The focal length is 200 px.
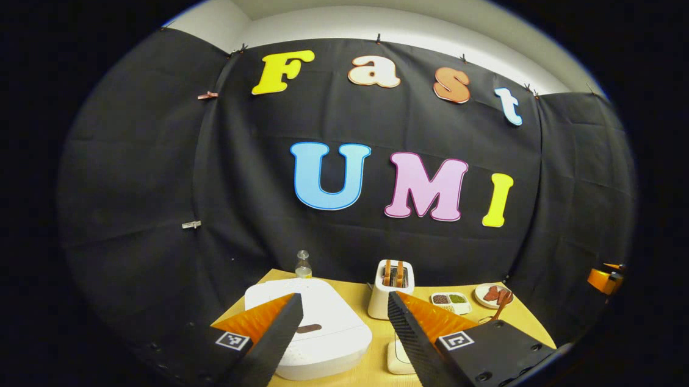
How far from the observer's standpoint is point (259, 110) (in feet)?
2.512

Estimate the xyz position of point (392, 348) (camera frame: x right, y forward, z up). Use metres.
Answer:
(0.131, 0.349, -0.469)

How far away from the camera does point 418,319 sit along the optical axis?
88 millimetres

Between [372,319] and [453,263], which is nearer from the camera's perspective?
[372,319]

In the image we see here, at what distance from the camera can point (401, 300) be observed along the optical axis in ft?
0.385

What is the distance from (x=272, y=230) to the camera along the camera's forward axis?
0.785 meters

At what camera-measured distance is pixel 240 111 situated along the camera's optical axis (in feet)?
2.483

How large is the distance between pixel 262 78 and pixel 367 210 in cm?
87.4

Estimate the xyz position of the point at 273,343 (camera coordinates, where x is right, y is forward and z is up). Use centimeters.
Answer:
(-3.8, 6.9, -9.0)

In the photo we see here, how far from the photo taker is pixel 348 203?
775mm

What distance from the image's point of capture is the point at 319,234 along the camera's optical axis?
786 mm

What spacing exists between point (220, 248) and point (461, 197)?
1153 mm

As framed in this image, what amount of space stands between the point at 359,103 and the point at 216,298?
1.328 meters

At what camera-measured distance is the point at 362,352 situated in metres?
0.235

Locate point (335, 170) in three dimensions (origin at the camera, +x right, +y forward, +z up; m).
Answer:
(-0.034, 0.776, 0.103)

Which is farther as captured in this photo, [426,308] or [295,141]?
[295,141]

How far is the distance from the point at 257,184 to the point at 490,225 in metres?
1.043

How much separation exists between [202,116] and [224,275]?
932mm

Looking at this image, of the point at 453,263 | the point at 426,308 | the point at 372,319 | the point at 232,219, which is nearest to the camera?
the point at 426,308

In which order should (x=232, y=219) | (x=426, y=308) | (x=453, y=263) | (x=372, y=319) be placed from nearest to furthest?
(x=426, y=308), (x=372, y=319), (x=453, y=263), (x=232, y=219)

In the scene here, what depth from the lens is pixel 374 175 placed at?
76.3cm

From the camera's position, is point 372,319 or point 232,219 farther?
point 232,219

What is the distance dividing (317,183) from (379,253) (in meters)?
0.416
